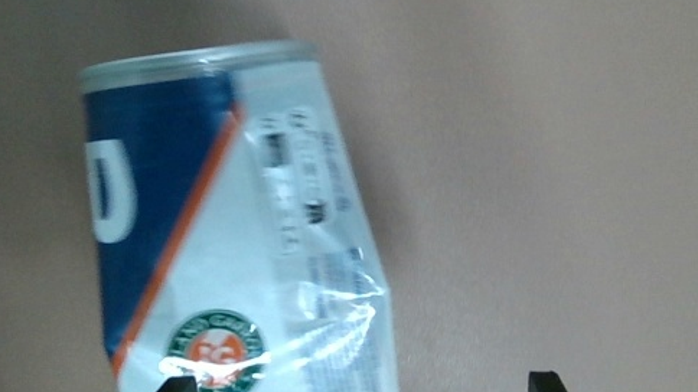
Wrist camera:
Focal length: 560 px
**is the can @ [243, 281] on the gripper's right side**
no

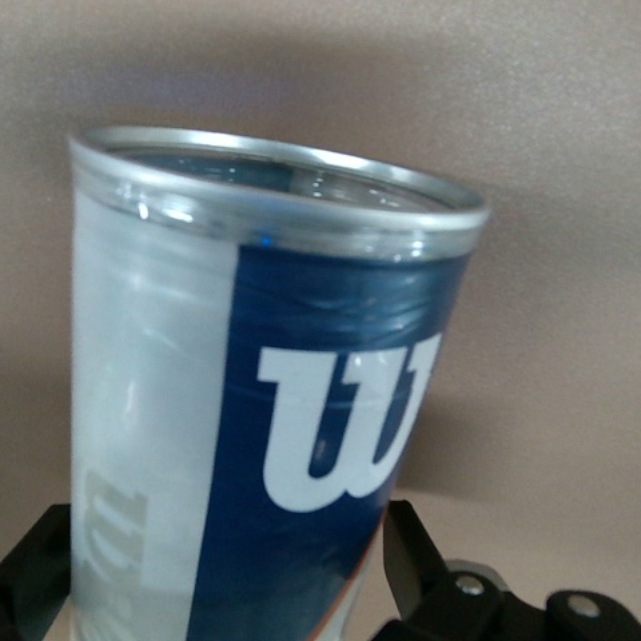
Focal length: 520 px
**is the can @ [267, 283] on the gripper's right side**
yes

